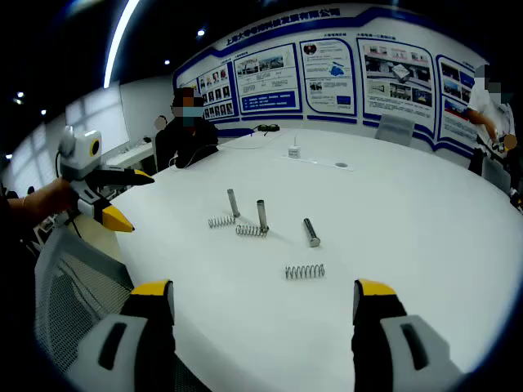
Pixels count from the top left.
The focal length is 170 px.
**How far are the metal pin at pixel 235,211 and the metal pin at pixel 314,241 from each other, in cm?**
approx. 16.1 cm

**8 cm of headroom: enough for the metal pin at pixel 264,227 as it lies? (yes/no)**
yes

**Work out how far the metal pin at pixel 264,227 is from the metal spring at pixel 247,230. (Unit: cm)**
approx. 3.1 cm

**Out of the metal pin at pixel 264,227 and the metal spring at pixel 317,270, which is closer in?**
the metal spring

